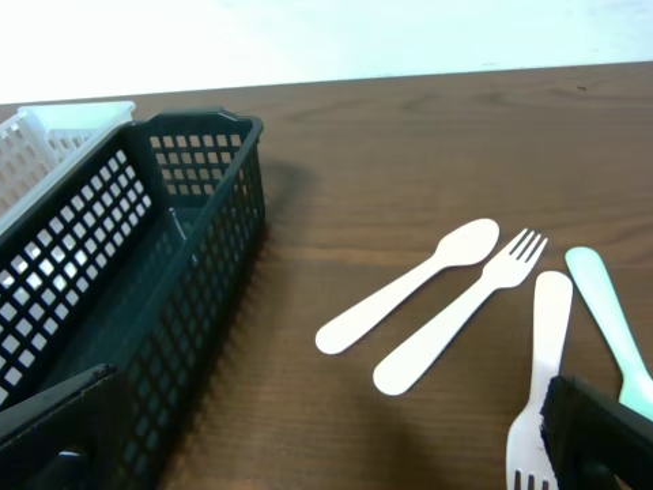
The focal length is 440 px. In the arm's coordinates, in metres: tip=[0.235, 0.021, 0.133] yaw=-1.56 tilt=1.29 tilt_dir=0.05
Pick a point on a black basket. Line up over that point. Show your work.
Black basket: at (108, 274)
Spot straight below the gripper: below the picture
Error right in the picture ≈ -0.196 m
Error up in the picture ≈ 0.189 m
Picture right, in the arm's axes = (cos(yaw), sin(yaw)) = (cos(-1.56), sin(-1.56)) = (0.011, -1.000)
Picture up, in the arm's axes = (-sin(yaw), cos(yaw)) = (1.000, 0.011)
Move = error right × picture right + error up × picture up = -0.196 × (0.011, -1.000) + 0.189 × (1.000, 0.011) = (0.187, 0.198) m
New position = tip + move = (0.235, 0.021) + (0.187, 0.198) = (0.422, 0.219) m
Distance to move = √(0.187² + 0.198²) = 0.272 m
Lined up already (within 0.02 m)? 0.272 ≥ 0.02, so no
